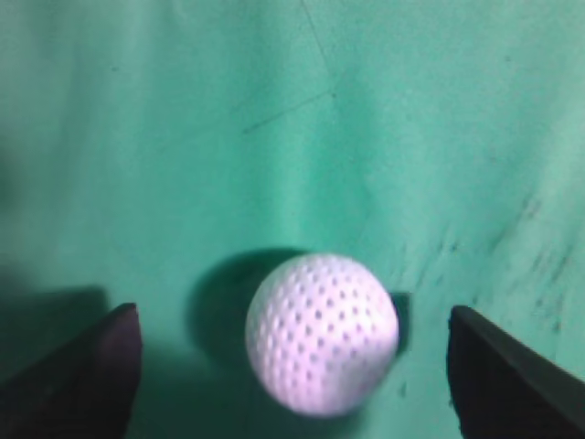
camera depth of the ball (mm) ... 109
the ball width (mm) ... 39
